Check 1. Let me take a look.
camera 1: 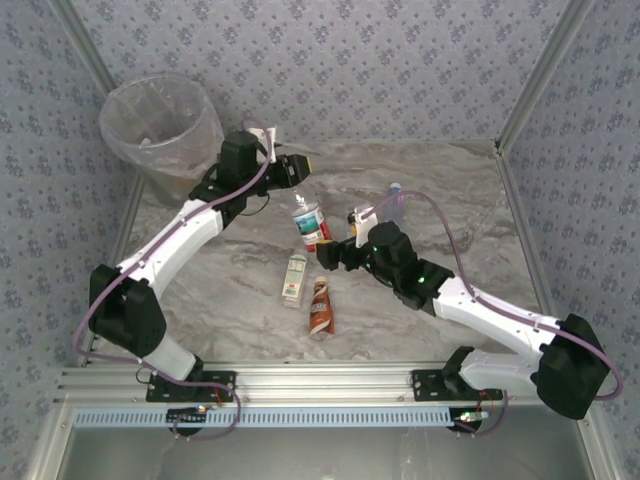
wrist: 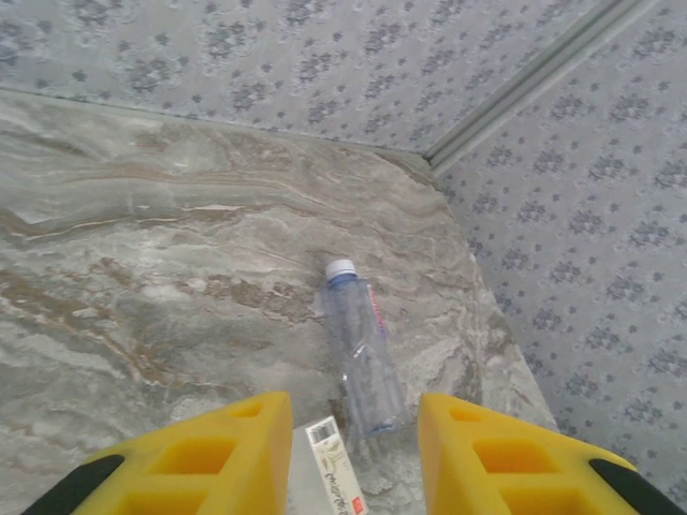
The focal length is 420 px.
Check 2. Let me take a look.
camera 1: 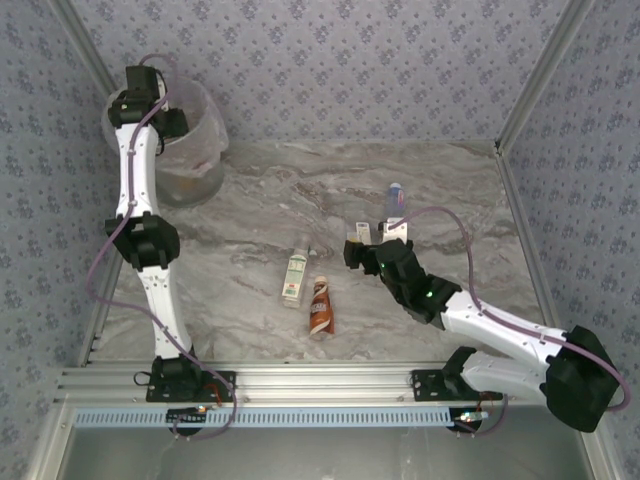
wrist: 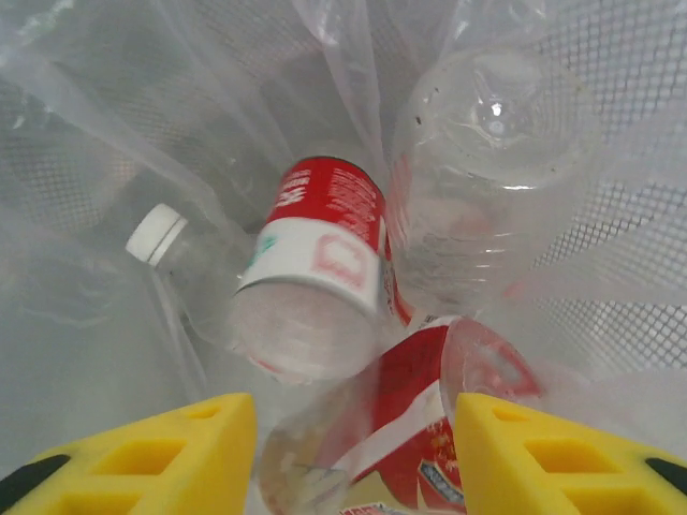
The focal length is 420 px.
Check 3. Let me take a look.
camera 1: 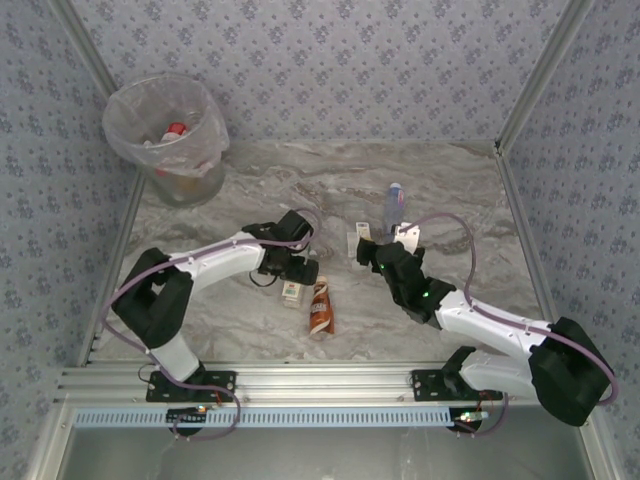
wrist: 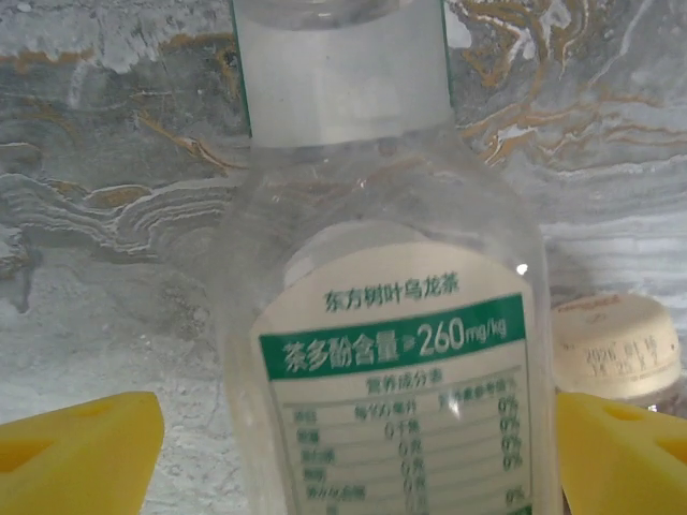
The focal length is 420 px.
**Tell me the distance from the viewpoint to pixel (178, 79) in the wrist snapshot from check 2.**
Its depth is about 175 mm.

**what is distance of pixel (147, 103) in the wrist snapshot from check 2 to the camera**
176 mm from the camera.

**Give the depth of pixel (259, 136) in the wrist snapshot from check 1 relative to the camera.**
Around 532 mm.

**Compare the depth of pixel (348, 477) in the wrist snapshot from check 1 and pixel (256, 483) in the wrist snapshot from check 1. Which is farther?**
Pixel (348, 477) in the wrist snapshot from check 1 is farther.

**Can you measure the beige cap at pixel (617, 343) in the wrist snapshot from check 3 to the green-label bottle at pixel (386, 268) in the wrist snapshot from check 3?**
Approximately 77 mm.

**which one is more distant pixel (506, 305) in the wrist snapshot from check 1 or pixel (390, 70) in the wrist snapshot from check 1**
That would be pixel (506, 305) in the wrist snapshot from check 1.

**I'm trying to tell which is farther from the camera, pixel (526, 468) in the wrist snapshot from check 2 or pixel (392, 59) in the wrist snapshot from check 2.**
Pixel (392, 59) in the wrist snapshot from check 2 is the farther one.

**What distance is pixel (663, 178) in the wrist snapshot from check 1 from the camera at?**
Maybe 579 mm.

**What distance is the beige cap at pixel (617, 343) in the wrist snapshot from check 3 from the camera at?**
I'd estimate 101 mm.

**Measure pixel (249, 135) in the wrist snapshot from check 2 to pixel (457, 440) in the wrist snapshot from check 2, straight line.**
It's about 175 mm.

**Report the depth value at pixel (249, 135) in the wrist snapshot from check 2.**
Around 213 mm.

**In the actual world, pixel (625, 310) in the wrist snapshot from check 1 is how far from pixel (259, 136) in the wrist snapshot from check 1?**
~585 mm

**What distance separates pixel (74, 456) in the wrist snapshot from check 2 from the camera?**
About 64 mm.

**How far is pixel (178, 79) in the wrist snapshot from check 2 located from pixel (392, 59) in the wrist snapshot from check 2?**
That's roughly 89 mm.

